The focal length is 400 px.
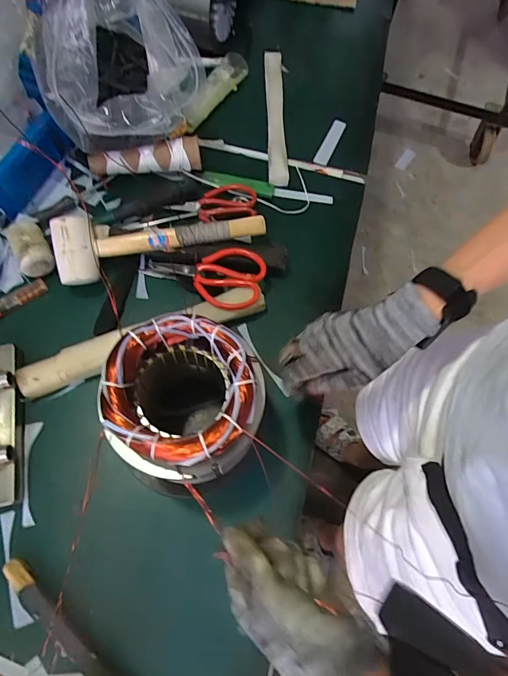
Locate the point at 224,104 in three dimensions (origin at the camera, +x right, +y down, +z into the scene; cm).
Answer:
(-5.2, -41.3, 70.6)

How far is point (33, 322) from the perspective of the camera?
0.565 m

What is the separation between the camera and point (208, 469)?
0.365m

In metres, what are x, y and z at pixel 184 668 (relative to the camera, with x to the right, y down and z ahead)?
(-0.073, 0.351, 0.424)

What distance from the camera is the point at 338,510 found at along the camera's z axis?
45.86 inches

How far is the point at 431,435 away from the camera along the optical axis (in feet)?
1.341

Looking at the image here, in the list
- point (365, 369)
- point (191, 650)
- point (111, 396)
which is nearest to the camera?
point (111, 396)

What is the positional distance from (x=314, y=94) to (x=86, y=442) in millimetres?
826

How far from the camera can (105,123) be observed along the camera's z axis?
1.564 ft

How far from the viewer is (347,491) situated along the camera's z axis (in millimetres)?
1163

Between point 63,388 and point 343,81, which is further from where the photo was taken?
point 343,81

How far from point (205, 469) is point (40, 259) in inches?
15.21

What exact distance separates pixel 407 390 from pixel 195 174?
45.7cm

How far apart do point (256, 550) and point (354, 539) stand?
29.1cm

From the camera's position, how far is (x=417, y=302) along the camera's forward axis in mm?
365

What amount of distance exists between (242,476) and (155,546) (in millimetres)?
125

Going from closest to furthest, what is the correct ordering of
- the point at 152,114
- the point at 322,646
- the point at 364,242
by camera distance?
the point at 322,646 → the point at 152,114 → the point at 364,242

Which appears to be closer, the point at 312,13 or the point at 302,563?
the point at 302,563

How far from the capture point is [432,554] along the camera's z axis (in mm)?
385

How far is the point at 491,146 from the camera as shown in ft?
5.304

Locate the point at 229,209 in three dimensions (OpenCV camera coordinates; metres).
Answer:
(-0.037, -0.199, 0.620)

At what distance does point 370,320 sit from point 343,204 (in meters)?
0.336

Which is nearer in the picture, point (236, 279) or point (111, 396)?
point (111, 396)
